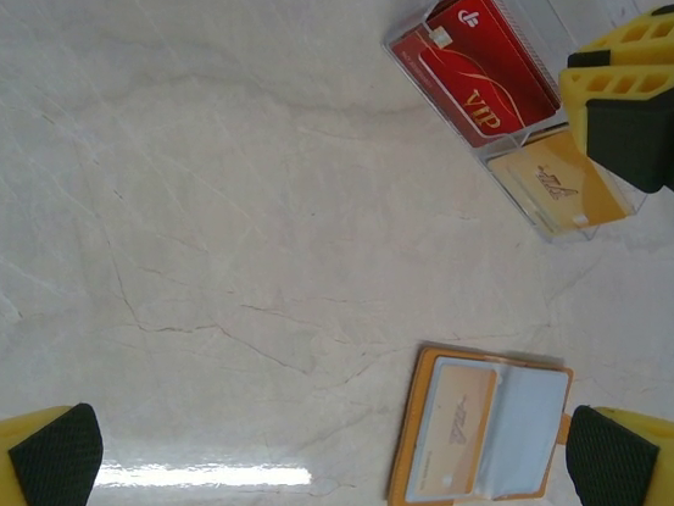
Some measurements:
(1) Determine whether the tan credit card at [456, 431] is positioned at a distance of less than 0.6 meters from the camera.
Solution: Yes.
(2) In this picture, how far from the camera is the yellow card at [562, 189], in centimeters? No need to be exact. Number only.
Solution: 31
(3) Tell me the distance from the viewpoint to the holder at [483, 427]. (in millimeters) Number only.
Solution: 329
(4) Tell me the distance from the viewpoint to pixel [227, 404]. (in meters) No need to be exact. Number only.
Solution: 0.24
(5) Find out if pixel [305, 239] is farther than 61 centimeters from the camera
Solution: No.
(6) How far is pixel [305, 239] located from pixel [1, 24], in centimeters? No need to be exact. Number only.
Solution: 16
